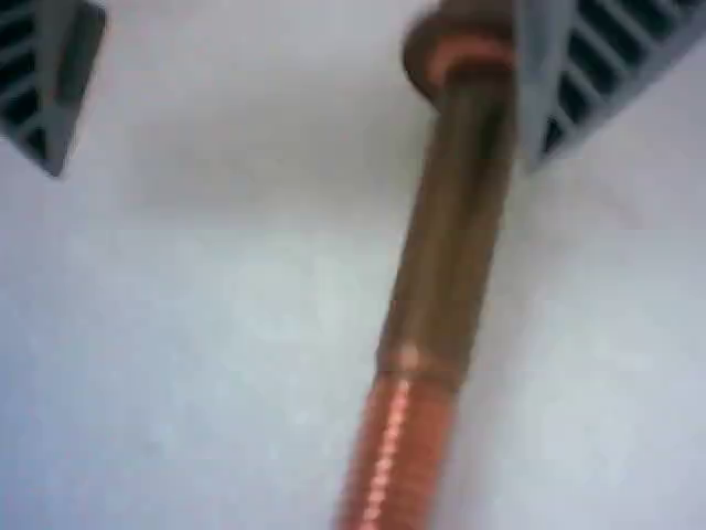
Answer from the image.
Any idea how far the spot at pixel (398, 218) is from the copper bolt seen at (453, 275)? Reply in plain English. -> 3.4 centimetres or so.
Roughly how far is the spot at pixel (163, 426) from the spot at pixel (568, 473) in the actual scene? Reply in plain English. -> Straight line: 15.0 centimetres.
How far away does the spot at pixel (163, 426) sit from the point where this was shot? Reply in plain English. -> About 17.4 centimetres from the camera.
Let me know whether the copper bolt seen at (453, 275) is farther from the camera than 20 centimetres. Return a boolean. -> false
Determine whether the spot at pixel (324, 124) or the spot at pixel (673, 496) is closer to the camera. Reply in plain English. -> The spot at pixel (324, 124) is closest.
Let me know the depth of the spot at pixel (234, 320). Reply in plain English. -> Depth: 15.5 centimetres.
